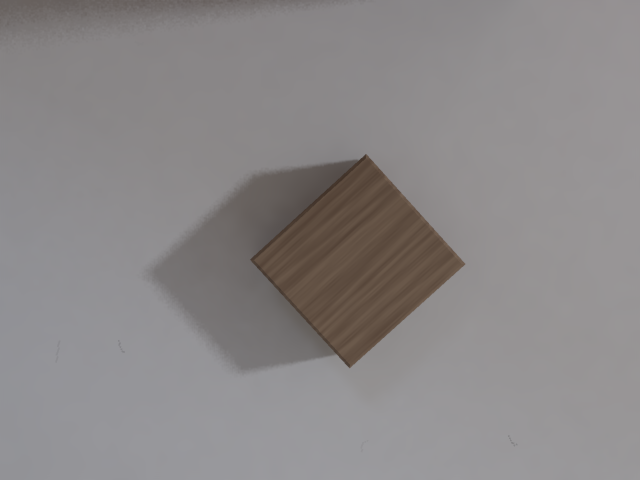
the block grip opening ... 0.044 m
